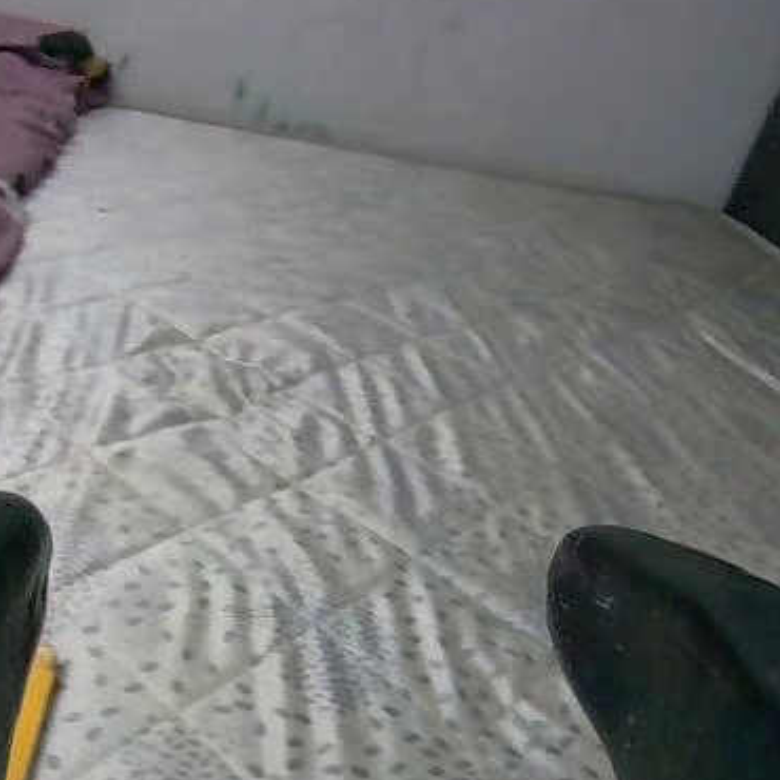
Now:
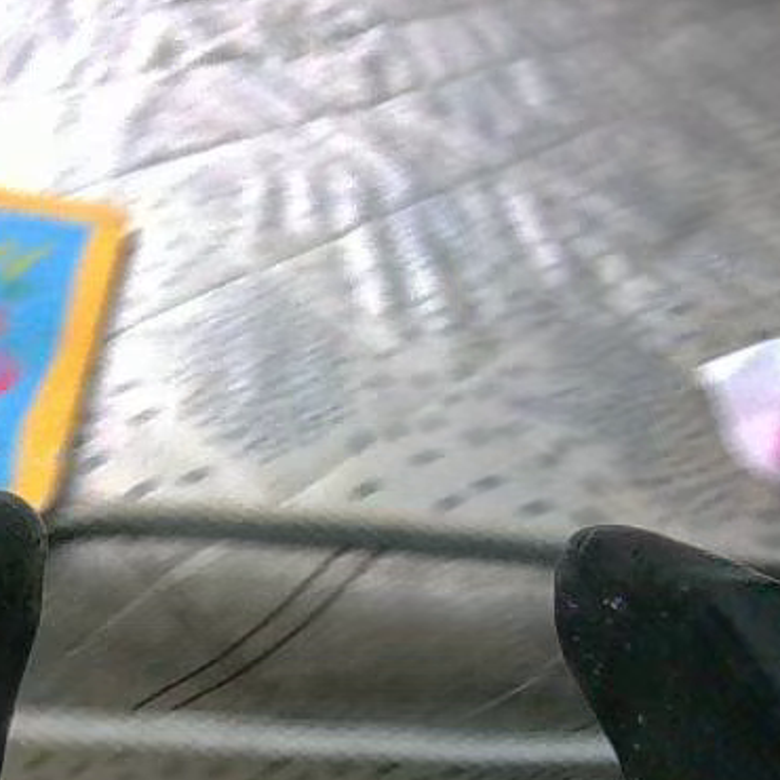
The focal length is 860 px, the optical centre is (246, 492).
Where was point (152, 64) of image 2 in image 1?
[105, 434]
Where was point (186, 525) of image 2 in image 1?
out of view
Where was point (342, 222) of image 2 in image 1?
[261, 643]
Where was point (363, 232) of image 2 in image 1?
[280, 656]
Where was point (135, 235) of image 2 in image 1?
[67, 667]
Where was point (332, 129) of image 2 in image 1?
[264, 515]
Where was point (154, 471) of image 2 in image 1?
out of view
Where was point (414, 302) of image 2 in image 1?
[317, 750]
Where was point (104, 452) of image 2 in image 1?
out of view
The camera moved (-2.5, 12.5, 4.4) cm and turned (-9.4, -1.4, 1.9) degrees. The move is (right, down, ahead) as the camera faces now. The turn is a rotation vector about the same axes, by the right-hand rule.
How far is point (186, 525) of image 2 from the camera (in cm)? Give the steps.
In image 1: out of view, so can't triangulate
Depth by eye ~ 24.7 cm
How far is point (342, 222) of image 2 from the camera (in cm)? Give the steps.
In image 1: (261, 643)
Lens distortion: small
Without the rotation = (261, 643) rotated by (9.4, 1.4, -1.9) degrees = (284, 500)
Disparity in y = 500 - 222 = 278 px
Pixels from centre = 500 - 492 = 8 px
Depth = (focal length * move down - pixels from centre * move ahead) / disparity = (860 * 12.5 - 8 * 4.4) / 278 = (10750 - 35.2) / 278 = 10714.8 / 278 = 38.5 cm
